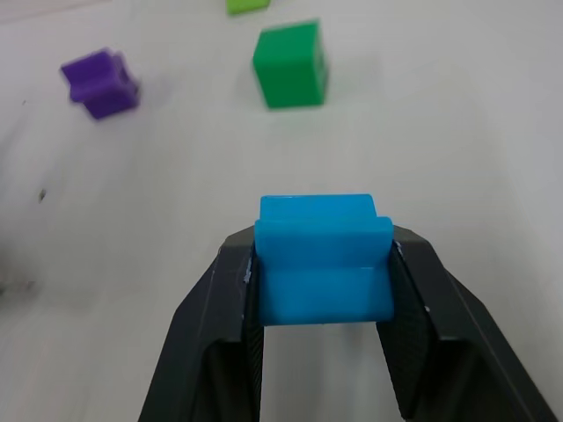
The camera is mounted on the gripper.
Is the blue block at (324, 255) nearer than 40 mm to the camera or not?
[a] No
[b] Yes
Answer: a
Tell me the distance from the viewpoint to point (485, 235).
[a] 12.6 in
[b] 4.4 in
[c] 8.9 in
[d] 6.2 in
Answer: b
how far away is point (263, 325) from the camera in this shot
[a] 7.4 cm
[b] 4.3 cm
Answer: a
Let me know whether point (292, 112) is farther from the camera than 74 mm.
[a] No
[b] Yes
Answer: b
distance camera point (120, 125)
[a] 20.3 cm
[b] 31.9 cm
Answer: a
